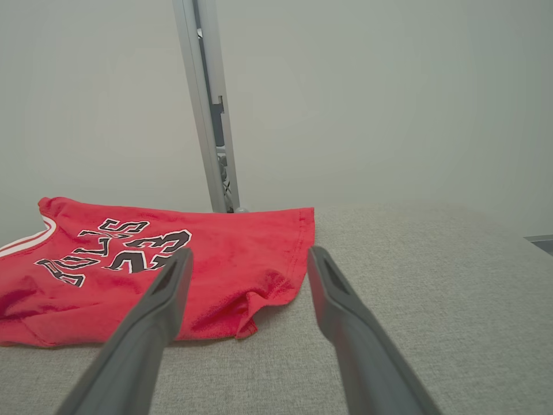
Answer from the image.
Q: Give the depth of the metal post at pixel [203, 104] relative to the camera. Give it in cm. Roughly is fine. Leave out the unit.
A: 60
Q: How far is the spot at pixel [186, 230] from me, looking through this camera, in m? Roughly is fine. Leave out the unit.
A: 0.33
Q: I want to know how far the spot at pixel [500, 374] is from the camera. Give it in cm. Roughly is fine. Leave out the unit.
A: 18
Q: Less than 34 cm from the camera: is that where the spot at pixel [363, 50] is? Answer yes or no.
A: no
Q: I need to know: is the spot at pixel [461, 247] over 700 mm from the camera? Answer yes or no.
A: no
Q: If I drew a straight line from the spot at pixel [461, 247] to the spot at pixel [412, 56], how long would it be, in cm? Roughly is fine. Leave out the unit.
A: 44
